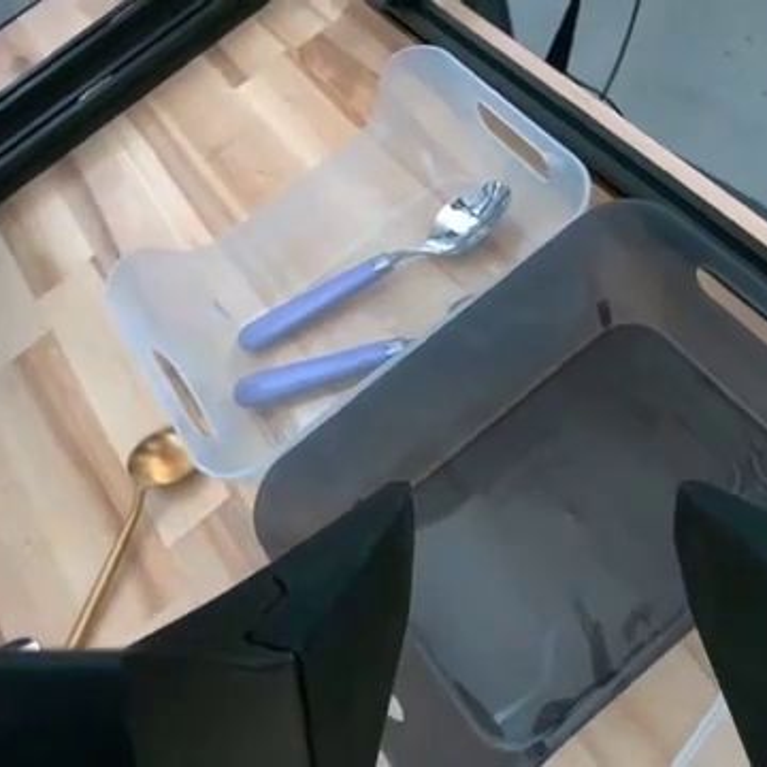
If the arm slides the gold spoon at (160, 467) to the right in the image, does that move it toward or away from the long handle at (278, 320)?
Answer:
toward
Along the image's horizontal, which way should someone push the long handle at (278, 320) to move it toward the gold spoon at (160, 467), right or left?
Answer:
left
